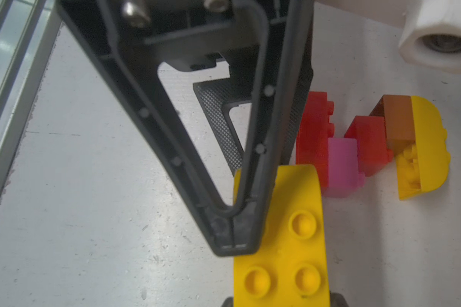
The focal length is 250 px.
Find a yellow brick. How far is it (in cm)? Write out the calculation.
Location: (280, 277)
Edges: (234, 257), (325, 252)
Span in the image = sqrt((325 - 234)**2 + (257 - 252)**2) = 91 px
True span ~ 3.1 cm
Depth = focal length * true span / span in the image = 250 * 3.1 / 91 = 8.5 cm
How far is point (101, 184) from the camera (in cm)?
19.0
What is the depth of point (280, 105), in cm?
6.9
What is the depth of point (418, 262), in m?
0.177
